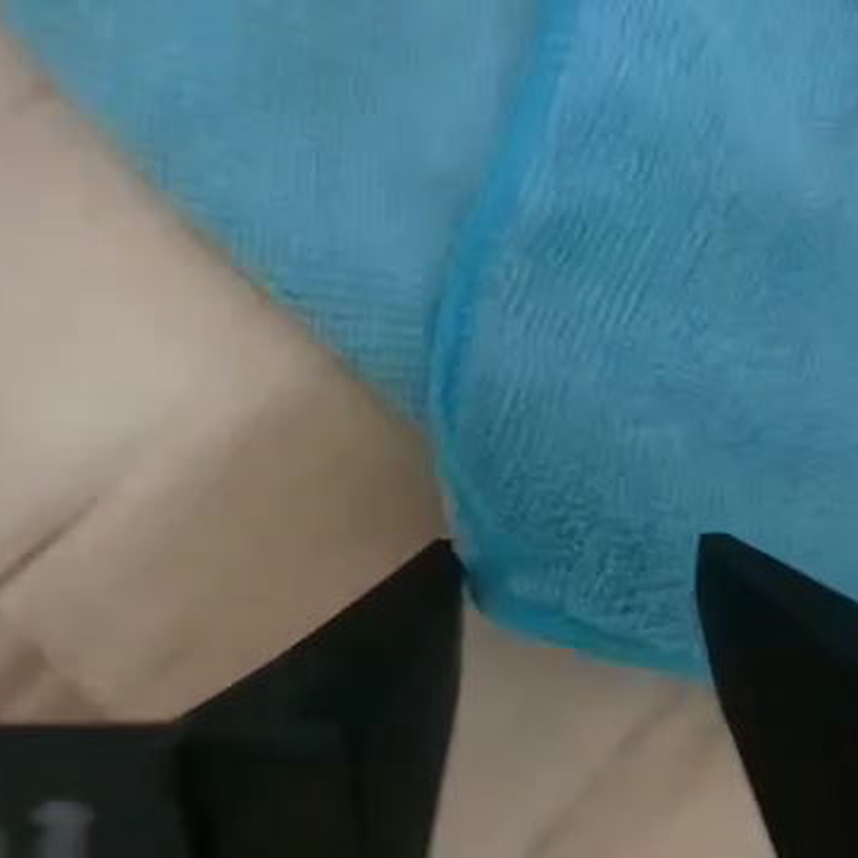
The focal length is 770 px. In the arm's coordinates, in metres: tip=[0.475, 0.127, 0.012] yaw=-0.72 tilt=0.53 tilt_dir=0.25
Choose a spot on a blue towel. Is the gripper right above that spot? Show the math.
Blue towel: at (658, 227)
Spot straight below the gripper: (557, 567)
Offset right in the picture ≈ 0.016 m
Offset up in the picture ≈ 0.053 m
Picture right, in the arm's axes = (cos(yaw), sin(yaw)) = (cos(-0.72), sin(-0.72)) = (0.752, -0.659)
Picture up, in the arm's axes = (-sin(yaw), cos(yaw)) = (0.659, 0.752)
Move = offset right × picture right + offset up × picture up = 0.016 × (0.752, -0.659) + 0.053 × (0.659, 0.752) = (0.047, 0.029) m
Goal = tip + move = (0.475, 0.127) + (0.047, 0.029) = (0.522, 0.156) m
Distance to move = √(0.047² + 0.029²) = 0.055 m
Lined up (within 0.02 m)? 0.055 ≥ 0.02, so no
